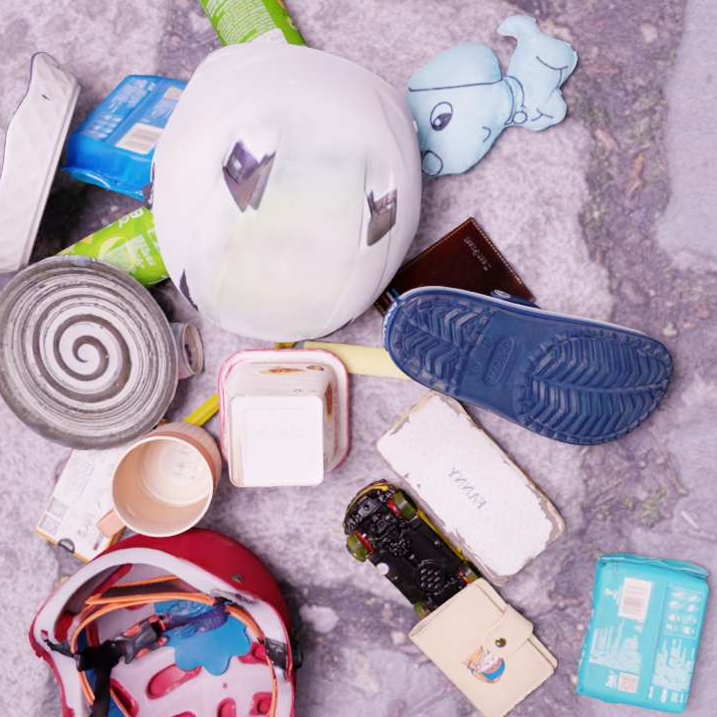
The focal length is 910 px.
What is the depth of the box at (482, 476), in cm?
80.5
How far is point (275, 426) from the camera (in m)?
0.726
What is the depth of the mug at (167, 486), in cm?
78.9
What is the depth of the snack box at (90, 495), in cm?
87.3
